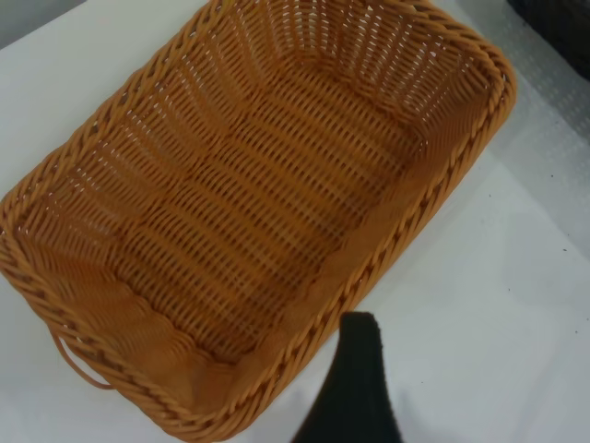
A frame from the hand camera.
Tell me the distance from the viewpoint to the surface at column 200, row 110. Approximately 41.8 centimetres.
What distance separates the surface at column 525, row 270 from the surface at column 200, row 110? It's about 26.7 centimetres.
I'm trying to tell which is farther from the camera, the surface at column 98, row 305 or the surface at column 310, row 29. I think the surface at column 310, row 29.
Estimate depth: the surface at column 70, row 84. 45.6 centimetres.
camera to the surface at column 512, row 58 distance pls It's 46.9 centimetres away.
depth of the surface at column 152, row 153 The surface at column 152, row 153 sits about 40.4 centimetres away.
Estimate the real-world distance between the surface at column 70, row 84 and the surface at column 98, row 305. I get 20.2 centimetres.
